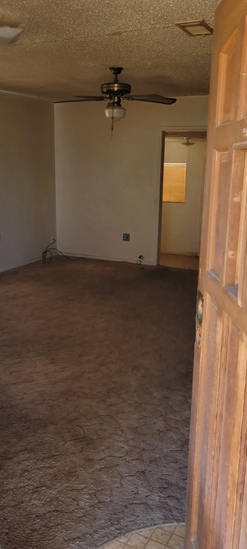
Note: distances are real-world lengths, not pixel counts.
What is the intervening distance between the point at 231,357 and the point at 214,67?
0.77 meters

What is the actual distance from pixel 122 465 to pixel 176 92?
455 centimetres

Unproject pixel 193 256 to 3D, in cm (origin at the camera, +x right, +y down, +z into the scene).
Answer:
(125, -32, 818)

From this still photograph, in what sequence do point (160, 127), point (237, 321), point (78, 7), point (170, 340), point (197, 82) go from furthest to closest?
point (160, 127) → point (197, 82) → point (170, 340) → point (78, 7) → point (237, 321)

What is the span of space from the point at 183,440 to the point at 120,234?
446 centimetres

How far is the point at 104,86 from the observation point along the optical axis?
410 centimetres

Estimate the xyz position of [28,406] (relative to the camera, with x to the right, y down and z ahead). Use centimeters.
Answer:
(-55, 77, 267)

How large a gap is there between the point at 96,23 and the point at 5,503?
2501mm

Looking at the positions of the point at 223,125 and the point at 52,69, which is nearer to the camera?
the point at 223,125

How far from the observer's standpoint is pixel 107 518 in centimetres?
184

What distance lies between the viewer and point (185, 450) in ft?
7.57

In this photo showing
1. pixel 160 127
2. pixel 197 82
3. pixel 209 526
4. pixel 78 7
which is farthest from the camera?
pixel 160 127

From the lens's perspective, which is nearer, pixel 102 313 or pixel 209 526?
pixel 209 526

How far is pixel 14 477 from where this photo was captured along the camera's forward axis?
6.73ft

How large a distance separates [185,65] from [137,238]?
2947 mm

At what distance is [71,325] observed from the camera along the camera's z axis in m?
4.01

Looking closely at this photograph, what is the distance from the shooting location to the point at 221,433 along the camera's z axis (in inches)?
45.5

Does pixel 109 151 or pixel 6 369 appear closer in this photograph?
pixel 6 369

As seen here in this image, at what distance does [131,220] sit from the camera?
6.47 metres

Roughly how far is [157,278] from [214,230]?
451cm

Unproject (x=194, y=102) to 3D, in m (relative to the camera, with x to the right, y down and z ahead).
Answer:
(0.89, -2.15, 5.81)

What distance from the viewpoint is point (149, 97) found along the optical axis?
3868 mm

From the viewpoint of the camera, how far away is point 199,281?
140 cm
